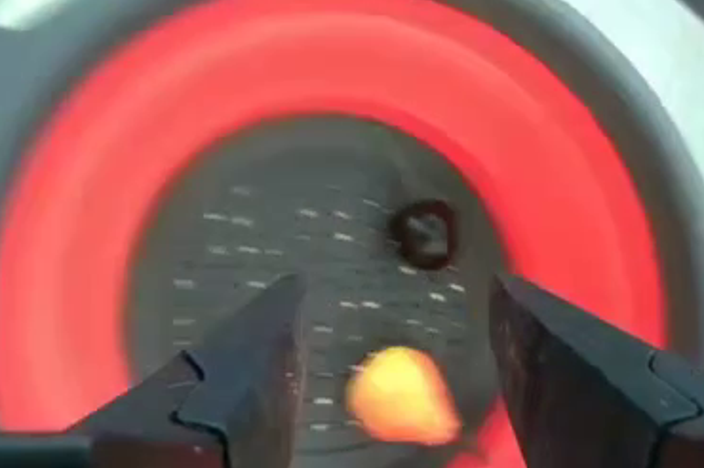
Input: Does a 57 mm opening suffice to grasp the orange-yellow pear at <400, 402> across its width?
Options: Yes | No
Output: Yes
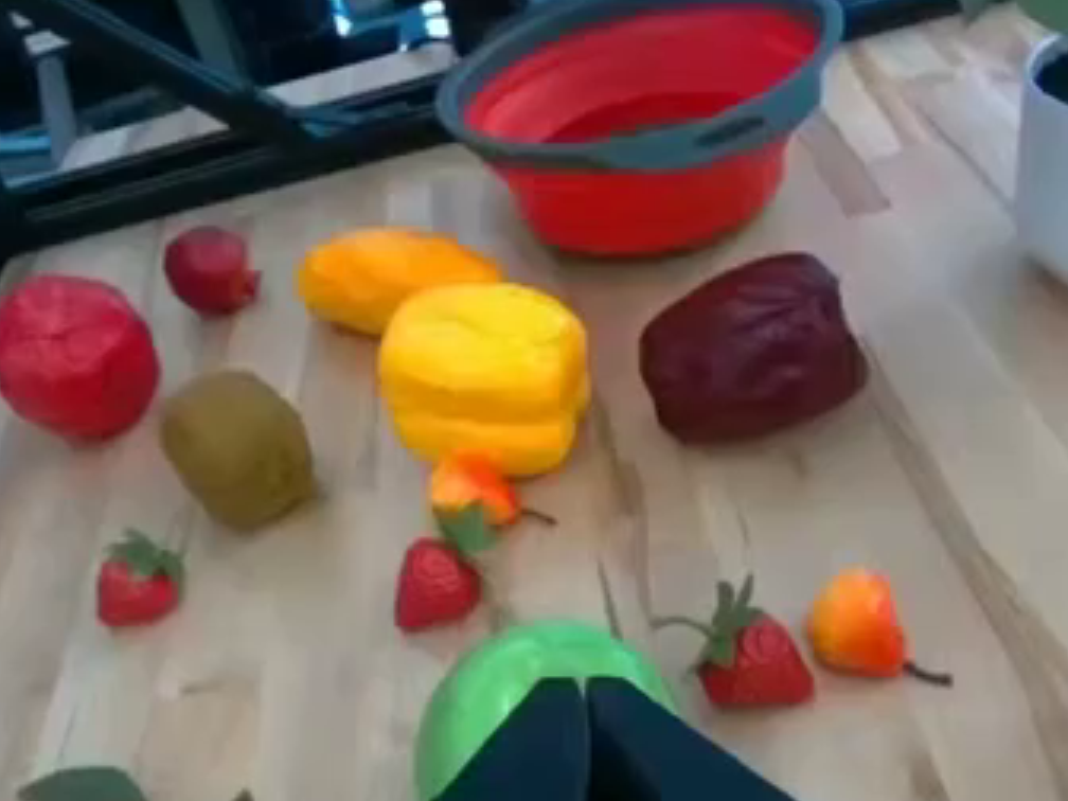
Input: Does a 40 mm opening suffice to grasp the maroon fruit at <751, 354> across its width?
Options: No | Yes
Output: No
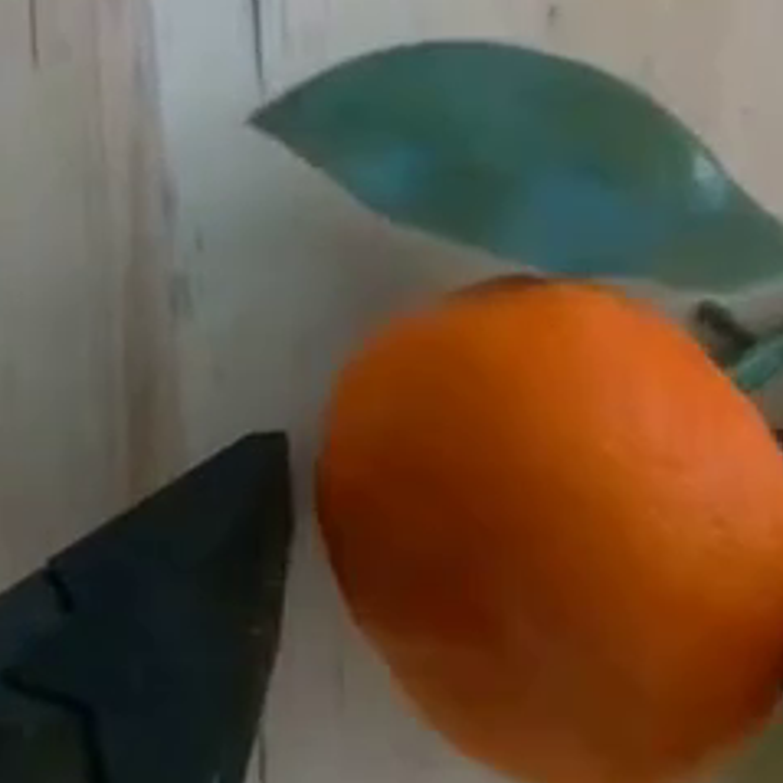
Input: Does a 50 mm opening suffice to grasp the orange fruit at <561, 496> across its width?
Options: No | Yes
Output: Yes
